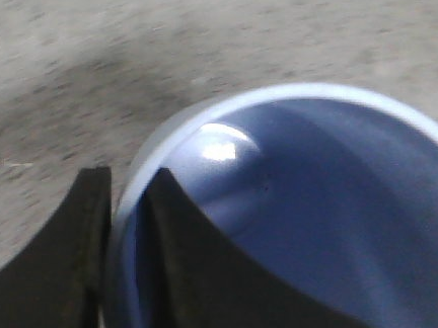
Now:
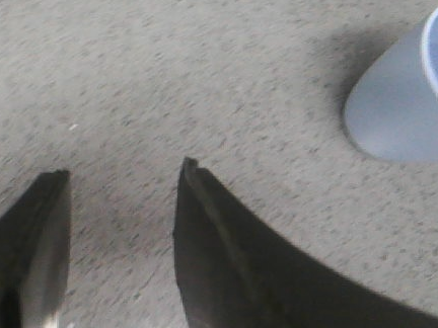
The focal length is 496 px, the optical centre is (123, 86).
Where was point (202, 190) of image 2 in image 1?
on the gripper
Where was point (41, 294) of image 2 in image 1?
on the gripper
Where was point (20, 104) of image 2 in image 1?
out of view
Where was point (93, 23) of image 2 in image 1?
out of view
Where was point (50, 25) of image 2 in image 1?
out of view
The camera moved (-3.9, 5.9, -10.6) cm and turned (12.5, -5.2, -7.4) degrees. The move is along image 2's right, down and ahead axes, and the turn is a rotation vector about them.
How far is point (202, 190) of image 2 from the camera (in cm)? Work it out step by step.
Match in image 1: it moves with the camera, so can't triangulate
Depth ~ 10.1 cm
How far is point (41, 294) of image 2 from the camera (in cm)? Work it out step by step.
Match in image 1: it moves with the camera, so can't triangulate
Depth ~ 8.6 cm
